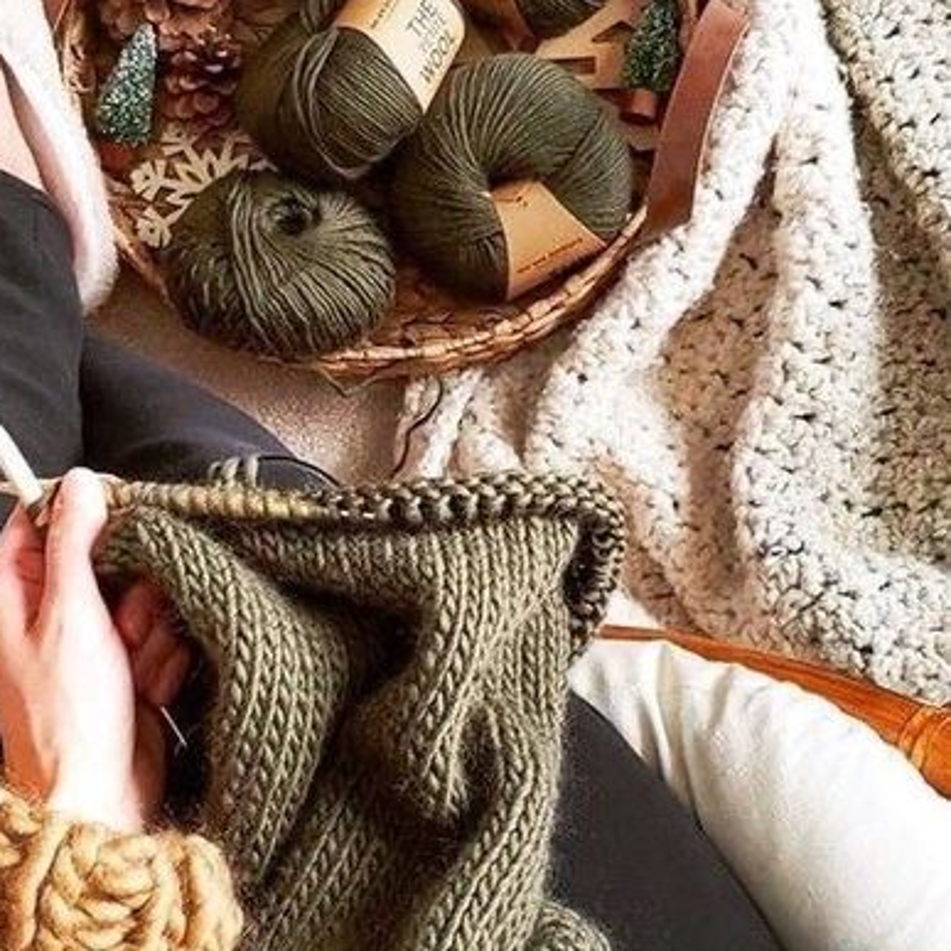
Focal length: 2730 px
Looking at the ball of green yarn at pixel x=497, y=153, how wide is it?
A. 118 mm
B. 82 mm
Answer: A. 118 mm
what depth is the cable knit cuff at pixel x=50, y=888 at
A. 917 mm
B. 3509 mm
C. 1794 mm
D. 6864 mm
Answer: A. 917 mm
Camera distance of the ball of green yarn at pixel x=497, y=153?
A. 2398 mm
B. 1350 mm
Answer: B. 1350 mm
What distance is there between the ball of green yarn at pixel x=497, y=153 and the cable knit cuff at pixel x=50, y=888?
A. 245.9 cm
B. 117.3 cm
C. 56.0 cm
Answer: C. 56.0 cm
